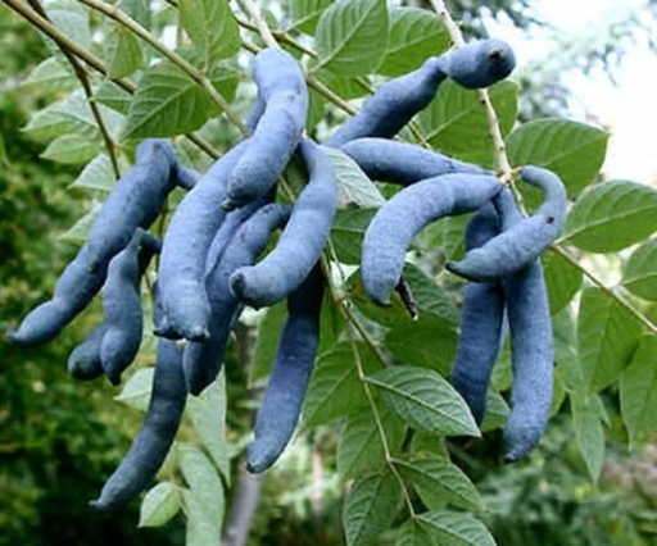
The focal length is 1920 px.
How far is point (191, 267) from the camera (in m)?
0.666
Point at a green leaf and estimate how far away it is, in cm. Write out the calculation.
Position in the image: (175, 101)
Edges: (126, 119), (238, 77)
Apparent size = √((238 − 126)² + (119 − 77)²) = 120 px
Real size ≈ 5.3 cm
Distance from the camera = focal length × real size / apparent size = 1920 × 5.3 / 120 = 84.8 cm
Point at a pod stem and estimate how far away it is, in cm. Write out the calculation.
Position in the image: (407, 297)
Edges: (399, 280), (416, 319)
Apparent size = √((416 − 399)² + (319 − 280)²) = 43 px
Real size ≈ 1.6 cm
Distance from the camera = focal length × real size / apparent size = 1920 × 1.6 / 43 = 71.4 cm
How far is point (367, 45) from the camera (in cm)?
87.6
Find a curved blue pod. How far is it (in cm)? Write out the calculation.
Position in the image: (526, 347)
Edges: (506, 191), (529, 450)
Apparent size = √((529 − 506)² + (450 − 191)²) = 260 px
Real size ≈ 9.7 cm
Distance from the camera = focal length × real size / apparent size = 1920 × 9.7 / 260 = 71.6 cm
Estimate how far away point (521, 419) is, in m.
0.713
